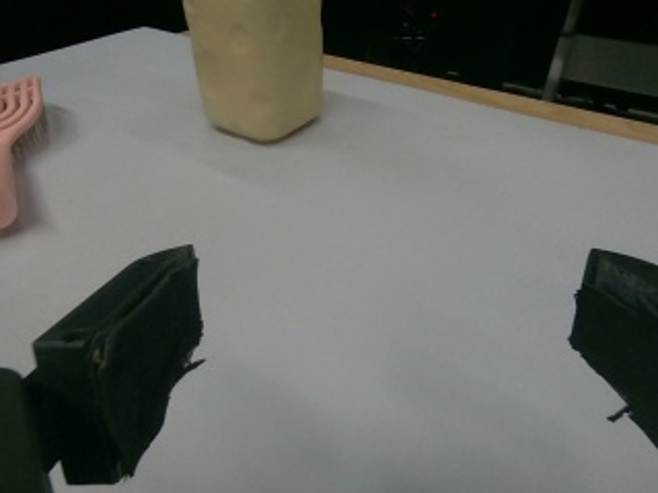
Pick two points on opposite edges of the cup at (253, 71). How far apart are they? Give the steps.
Real span ≈ 9.8 cm
Edges: (196, 71), (321, 71)
Span in pixels = 321 - 196 = 125 px
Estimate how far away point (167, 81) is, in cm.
47.4
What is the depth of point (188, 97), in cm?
44.1
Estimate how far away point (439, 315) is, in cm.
22.2
